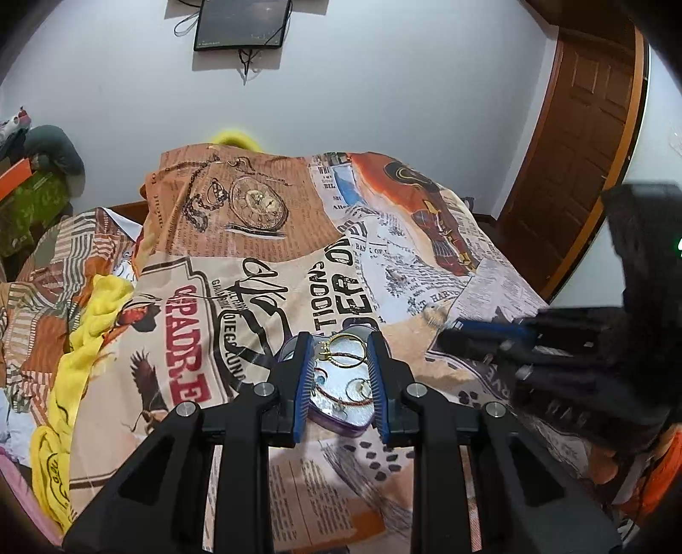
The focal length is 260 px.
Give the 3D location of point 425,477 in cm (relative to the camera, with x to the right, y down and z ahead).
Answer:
(2.0, 4.8, 4.6)

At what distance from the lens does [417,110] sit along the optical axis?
122.3 centimetres

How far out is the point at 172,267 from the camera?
0.35m

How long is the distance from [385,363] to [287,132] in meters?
1.30

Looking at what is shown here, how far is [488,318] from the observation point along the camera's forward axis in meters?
0.28

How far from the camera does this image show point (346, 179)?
66.1 cm

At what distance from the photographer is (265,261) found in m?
0.42

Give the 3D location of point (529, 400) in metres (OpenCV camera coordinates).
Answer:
(0.078, 0.052, 0.079)

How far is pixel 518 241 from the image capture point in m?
1.72

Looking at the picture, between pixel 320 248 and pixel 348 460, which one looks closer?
pixel 348 460

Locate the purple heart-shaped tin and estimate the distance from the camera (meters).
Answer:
(337, 420), 0.180 meters

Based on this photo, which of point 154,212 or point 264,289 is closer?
point 264,289

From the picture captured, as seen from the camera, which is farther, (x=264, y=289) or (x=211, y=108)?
(x=211, y=108)

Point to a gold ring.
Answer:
[345, 350]

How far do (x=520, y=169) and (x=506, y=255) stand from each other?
2.343ft

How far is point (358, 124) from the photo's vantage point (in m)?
1.21

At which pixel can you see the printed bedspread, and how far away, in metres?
[264, 264], 0.415 metres

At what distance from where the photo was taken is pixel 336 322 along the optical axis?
0.895ft

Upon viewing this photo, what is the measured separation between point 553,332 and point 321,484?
19.6 centimetres

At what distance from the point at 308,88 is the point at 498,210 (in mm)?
1780
